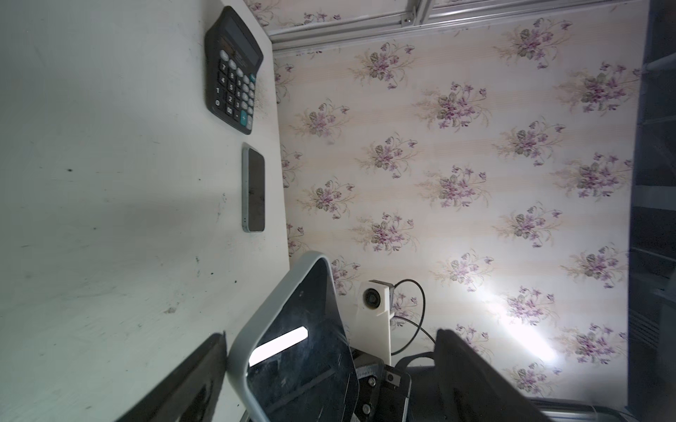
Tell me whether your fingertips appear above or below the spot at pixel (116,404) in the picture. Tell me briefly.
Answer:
The fingertips appear above the spot at pixel (116,404) in the picture.
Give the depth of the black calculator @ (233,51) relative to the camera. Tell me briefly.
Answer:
About 37.3 centimeters.
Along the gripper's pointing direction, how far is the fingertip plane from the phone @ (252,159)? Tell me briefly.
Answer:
About 38.0 centimeters along the axis.
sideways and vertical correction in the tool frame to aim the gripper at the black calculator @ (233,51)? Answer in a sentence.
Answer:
Go 15.1 centimeters left and 12.6 centimeters up.
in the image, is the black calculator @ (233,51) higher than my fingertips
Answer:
Yes.
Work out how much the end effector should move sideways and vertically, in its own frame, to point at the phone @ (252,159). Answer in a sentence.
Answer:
Shift 14.8 centimeters left and 3.6 centimeters down.
